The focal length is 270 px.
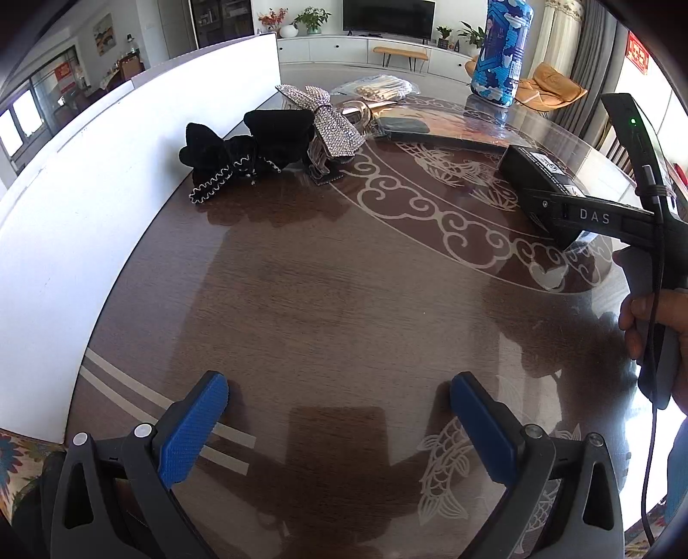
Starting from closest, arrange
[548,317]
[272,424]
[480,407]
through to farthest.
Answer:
1. [480,407]
2. [272,424]
3. [548,317]

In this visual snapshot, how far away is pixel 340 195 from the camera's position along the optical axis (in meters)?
0.172

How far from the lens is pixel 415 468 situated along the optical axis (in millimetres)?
95

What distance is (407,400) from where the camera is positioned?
11.0 cm

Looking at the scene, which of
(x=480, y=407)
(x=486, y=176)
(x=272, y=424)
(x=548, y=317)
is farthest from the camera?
(x=486, y=176)

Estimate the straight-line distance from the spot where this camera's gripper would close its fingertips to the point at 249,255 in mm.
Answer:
81

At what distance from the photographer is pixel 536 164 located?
157 millimetres

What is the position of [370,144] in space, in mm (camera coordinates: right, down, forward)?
(30, -139, 209)

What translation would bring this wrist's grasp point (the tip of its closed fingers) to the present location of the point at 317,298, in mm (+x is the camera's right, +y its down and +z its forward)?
(-10, -35, 4)

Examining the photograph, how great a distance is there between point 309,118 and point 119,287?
0.572 ft

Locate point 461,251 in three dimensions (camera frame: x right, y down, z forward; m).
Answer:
(0.077, -0.029, 0.150)

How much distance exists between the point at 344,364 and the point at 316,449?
0.135 feet

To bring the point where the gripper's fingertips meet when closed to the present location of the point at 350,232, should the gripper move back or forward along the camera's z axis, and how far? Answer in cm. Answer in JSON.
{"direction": "forward", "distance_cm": 2.5}

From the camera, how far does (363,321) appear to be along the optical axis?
0.422 ft

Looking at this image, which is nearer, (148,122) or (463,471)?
(463,471)

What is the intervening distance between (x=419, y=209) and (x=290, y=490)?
0.179m

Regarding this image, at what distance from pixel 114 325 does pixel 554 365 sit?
273 millimetres

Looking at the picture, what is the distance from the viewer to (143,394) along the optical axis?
108mm

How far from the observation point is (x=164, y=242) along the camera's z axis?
6.16 inches

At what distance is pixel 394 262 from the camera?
14.6 centimetres

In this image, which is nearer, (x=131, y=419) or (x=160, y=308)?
(x=131, y=419)

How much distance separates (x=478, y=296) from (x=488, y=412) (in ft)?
0.254

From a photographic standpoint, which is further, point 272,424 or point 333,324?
point 333,324

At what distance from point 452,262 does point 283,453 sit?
0.445 feet

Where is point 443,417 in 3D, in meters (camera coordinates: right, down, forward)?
(0.049, 0.054, 0.105)

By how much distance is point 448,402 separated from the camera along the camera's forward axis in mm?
109

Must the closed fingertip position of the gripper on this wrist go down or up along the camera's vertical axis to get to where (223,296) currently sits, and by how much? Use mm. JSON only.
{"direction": "up", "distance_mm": 36}
